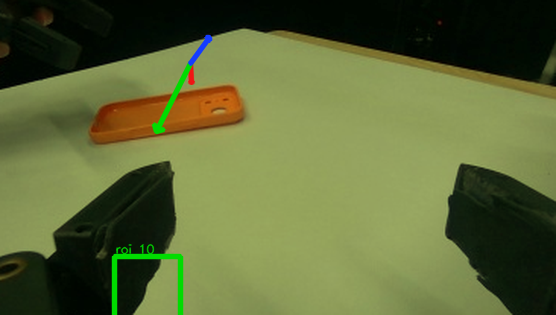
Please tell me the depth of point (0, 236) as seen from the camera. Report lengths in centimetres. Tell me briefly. Point (0, 236) sits about 22.4 cm away.
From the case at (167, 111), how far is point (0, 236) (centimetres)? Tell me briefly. Straight line: 18.9 cm.
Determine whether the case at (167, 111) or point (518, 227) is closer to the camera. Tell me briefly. Point (518, 227) is in front.
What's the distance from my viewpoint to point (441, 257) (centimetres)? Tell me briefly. 19.1 cm.
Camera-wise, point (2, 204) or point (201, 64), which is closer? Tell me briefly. Point (2, 204) sits closer.
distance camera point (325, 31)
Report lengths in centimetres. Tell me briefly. The depth is 158.0 cm.
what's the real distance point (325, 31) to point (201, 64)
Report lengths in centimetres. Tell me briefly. That's roughly 122.4 cm.
